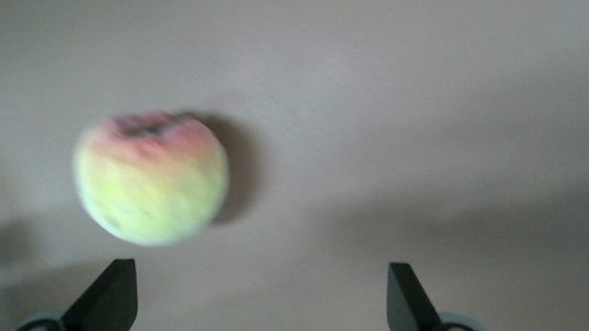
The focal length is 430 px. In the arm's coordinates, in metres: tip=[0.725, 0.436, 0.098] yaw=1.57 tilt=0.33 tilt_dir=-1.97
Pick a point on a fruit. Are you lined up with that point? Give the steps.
Fruit: pixel (150, 171)
Spot straight below the gripper: (323, 216)
Error right in the image ≈ -0.071 m
Error up in the image ≈ 0.034 m
Image right, in the arm's axes = (cos(yaw), sin(yaw)) = (cos(1.57), sin(1.57)) = (0.001, 1.000)
Image up, in the arm's axes = (-sin(yaw), cos(yaw)) = (-1.000, 0.001)
Move = error right * image right + error up * image up = -0.071 * (0.001, 1.000) + 0.034 * (-1.000, 0.001) = (-0.034, -0.071) m
New position = tip + move = (0.725, 0.436) + (-0.034, -0.071) = (0.691, 0.365) m
Length of the move = sqrt((-0.034)^2 + (-0.071)^2) = 0.079 m
Lined up (within 0.02 m)? 0.079 >= 0.02, so no
